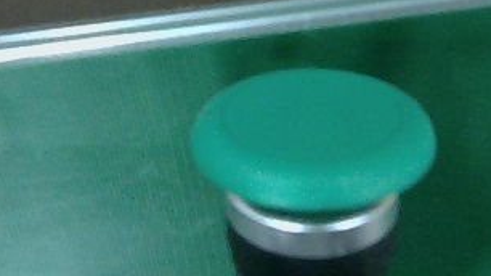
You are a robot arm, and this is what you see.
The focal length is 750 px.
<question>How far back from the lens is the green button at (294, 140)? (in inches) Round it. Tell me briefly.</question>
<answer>The green button at (294, 140) has a depth from the camera of 5 in.</answer>
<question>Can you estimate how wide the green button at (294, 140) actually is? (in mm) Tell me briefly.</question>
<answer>In reality, the green button at (294, 140) is 43 mm wide.</answer>
